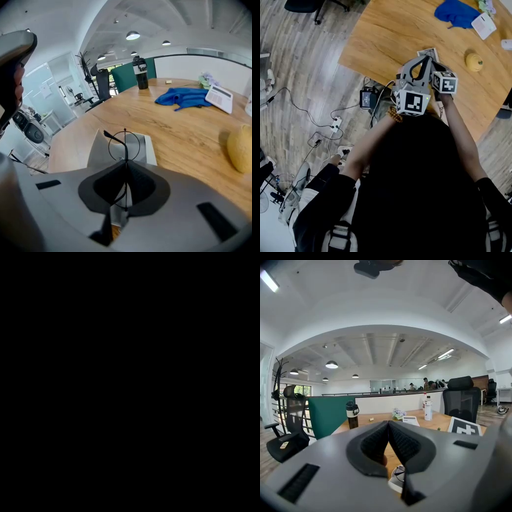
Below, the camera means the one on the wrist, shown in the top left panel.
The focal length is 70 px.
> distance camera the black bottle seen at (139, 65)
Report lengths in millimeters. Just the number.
354
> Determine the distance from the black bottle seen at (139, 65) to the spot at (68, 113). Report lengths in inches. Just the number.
131.0
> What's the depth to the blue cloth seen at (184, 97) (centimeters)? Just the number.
23.6
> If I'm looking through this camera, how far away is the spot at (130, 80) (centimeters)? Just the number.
92.5
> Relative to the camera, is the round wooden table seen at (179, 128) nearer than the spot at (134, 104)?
yes
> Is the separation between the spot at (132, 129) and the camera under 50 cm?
yes
